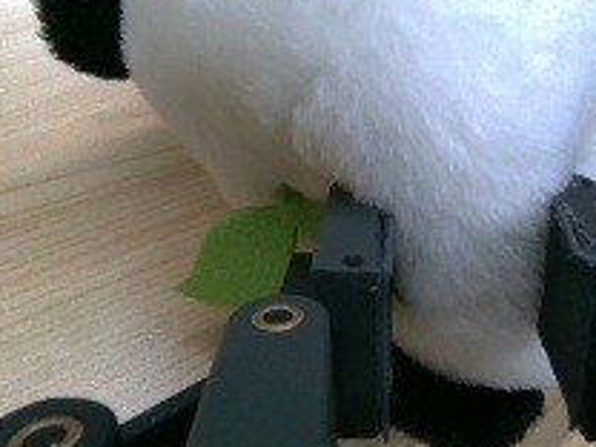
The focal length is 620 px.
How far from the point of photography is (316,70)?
101 millimetres

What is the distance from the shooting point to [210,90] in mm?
116

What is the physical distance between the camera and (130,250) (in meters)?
0.160

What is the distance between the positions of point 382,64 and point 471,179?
0.073 ft

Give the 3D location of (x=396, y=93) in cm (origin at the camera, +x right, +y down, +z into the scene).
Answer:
(1.5, -2.0, 9.4)

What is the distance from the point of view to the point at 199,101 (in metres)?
0.117

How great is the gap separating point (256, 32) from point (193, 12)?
1.3 centimetres

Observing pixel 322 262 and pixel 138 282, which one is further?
pixel 138 282

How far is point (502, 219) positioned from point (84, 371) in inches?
3.93

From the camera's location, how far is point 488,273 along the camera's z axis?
0.089 m

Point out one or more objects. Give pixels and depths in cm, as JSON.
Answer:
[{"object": "green leaf tag", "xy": [247, 256], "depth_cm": 11.6}]

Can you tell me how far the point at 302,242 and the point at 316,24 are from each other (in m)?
0.038

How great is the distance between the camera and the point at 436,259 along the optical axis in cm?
9.1

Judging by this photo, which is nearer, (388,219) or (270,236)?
(388,219)

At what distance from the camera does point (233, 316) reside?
7.4 cm

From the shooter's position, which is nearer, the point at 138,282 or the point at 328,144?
the point at 328,144

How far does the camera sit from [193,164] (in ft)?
0.579

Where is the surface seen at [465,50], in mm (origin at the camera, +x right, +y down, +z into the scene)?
(25, -26, 90)
